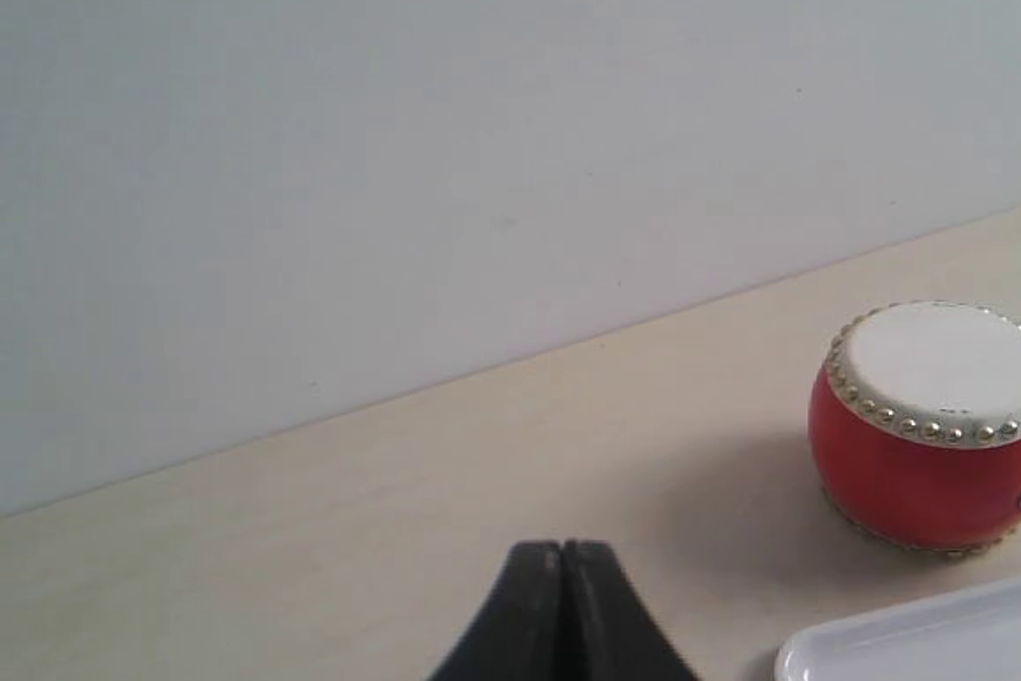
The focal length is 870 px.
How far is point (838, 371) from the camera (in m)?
0.496
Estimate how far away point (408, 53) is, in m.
0.541
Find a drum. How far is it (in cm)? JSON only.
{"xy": [939, 417], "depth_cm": 45.4}
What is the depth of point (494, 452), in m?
0.629
